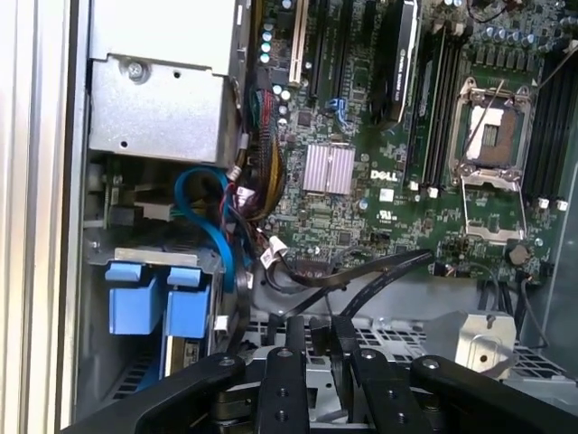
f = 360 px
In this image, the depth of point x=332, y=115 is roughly 12.8in.
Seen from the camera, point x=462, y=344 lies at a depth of 11.0in.
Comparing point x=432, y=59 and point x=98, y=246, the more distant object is point x=432, y=59.
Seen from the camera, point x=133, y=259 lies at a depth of 7.5in.
